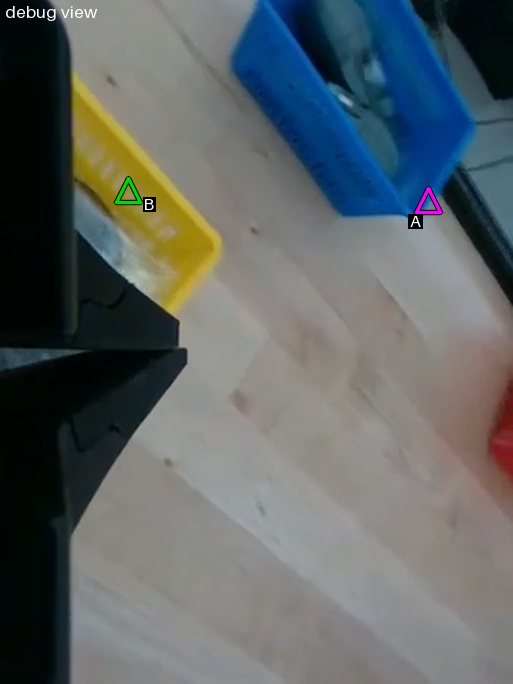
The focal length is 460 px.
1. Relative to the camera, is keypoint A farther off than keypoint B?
Yes.
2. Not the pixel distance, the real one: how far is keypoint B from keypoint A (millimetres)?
The straight-line distance between keypoint B and keypoint A is 180mm.
